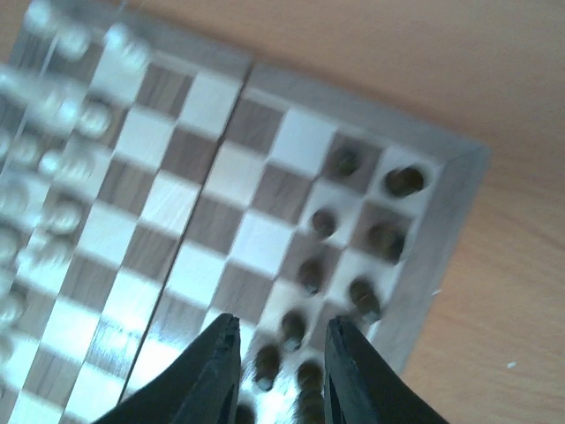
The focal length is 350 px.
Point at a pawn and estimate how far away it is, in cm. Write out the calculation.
Pixel: (267, 359)
Endpoints: (255, 367), (279, 367)
Apparent span = 279 − 255 = 24 px
Real span ≈ 1.3 cm
Depth = focal length × real span / apparent span = 350 × 1.3 / 24 = 19.0 cm
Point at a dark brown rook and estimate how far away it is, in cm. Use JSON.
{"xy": [404, 181], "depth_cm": 16.5}
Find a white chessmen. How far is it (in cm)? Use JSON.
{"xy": [134, 53], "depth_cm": 19.1}
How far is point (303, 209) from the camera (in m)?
0.196
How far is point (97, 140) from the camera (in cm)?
20.5
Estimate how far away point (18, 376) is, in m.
0.206
